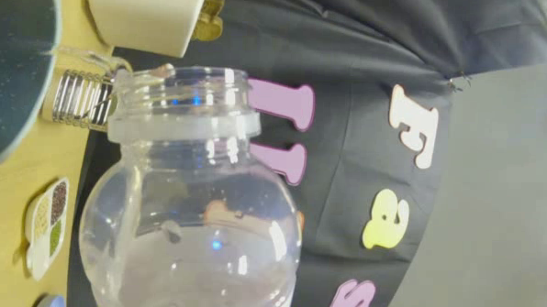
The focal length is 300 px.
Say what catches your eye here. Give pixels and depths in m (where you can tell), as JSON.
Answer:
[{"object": "cream toaster", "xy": [152, 3], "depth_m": 0.320}, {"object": "clear plastic bottle", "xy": [191, 248]}, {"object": "small wire rack", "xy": [81, 98]}]

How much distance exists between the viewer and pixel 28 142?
268 mm

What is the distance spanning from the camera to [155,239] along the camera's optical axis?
0.064 m

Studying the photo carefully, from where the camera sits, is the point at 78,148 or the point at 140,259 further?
the point at 78,148

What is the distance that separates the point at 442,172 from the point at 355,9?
0.942 m

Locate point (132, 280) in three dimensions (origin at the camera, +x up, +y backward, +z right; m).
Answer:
(-0.036, -0.061, -0.033)

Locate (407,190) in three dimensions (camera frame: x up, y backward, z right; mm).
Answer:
(-157, -1183, 573)

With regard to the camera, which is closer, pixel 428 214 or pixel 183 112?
pixel 183 112

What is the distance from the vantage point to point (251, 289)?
0.223 feet

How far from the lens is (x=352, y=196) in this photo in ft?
3.377

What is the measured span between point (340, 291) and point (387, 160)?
59.9 cm

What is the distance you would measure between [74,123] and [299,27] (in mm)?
848

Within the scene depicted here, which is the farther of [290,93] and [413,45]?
[413,45]

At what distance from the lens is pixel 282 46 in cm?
91.6

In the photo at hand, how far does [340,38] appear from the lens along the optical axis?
1.024m

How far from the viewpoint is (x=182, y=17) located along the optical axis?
34.8cm

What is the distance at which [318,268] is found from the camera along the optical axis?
96.9 cm

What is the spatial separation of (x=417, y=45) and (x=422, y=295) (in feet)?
4.581
